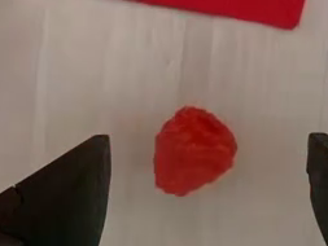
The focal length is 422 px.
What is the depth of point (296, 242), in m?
0.118
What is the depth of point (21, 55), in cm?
12.3
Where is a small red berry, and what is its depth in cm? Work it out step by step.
Pixel: (195, 150)
Opposite edges: (156, 186), (221, 122)
Size in the image = √((221 − 156)² + (186 − 122)²) = 91 px
Actual size ≈ 2.5 cm
Distance from the camera = focal length × actual size ÷ size in the image = 422 × 2.5 ÷ 91 = 11.6 cm
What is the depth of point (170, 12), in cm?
12.3
